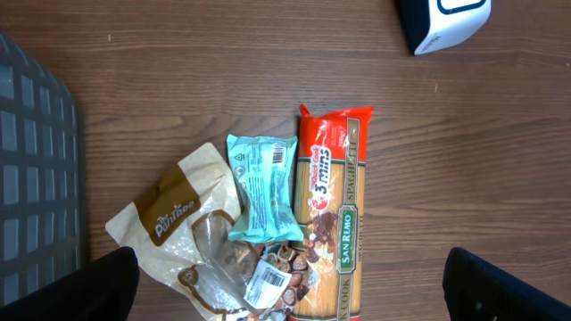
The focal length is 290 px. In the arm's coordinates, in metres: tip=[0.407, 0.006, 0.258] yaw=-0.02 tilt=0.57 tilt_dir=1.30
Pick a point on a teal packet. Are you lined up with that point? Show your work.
Teal packet: at (260, 186)
Spot straight below the gripper: (252, 211)
Error right in the picture: about 0.007 m
Error up in the picture: about 0.027 m
Picture right, in the arm's axes = (cos(yaw), sin(yaw)) = (cos(-0.02), sin(-0.02)) = (1.000, -0.020)
Picture up, in the arm's axes = (-sin(yaw), cos(yaw)) = (0.020, 1.000)
Move = error right * picture right + error up * picture up = 0.007 * (1.000, -0.020) + 0.027 * (0.020, 1.000) = (0.008, 0.027) m
Goal = tip + move = (0.407, 0.006) + (0.008, 0.027) = (0.415, 0.033) m
Distance to move = sqrt(0.008^2 + 0.027^2) = 0.028 m
Lined up (within 0.02 m)? 0.028 >= 0.02, so no
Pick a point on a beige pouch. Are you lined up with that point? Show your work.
Beige pouch: at (169, 218)
Spot straight below the gripper: (252, 211)
Error right in the picture: about -0.089 m
Error up in the picture: about -0.009 m
Picture right, in the arm's axes = (cos(yaw), sin(yaw)) = (cos(-0.02), sin(-0.02)) = (1.000, -0.020)
Picture up, in the arm's axes = (-sin(yaw), cos(yaw)) = (0.020, 1.000)
Move = error right * picture right + error up * picture up = -0.089 * (1.000, -0.020) + (-0.009) * (0.020, 1.000) = (-0.089, -0.007) m
Goal = tip + move = (0.407, 0.006) + (-0.089, -0.007) = (0.318, -0.001) m
Distance to move = sqrt((-0.089)^2 + (-0.007)^2) = 0.089 m
Lined up (within 0.02 m)? 0.089 >= 0.02, so no
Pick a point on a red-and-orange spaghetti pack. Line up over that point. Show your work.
Red-and-orange spaghetti pack: at (335, 214)
Spot straight below the gripper: (252, 211)
Error right in the picture: about 0.094 m
Error up in the picture: about -0.003 m
Picture right, in the arm's axes = (cos(yaw), sin(yaw)) = (cos(-0.02), sin(-0.02)) = (1.000, -0.020)
Picture up, in the arm's axes = (-sin(yaw), cos(yaw)) = (0.020, 1.000)
Move = error right * picture right + error up * picture up = 0.094 * (1.000, -0.020) + (-0.003) * (0.020, 1.000) = (0.094, -0.005) m
Goal = tip + move = (0.407, 0.006) + (0.094, -0.005) = (0.501, 0.001) m
Distance to move = sqrt(0.094^2 + (-0.005)^2) = 0.094 m
Lined up to begin with (within 0.02 m)? 0.094 >= 0.02, so no
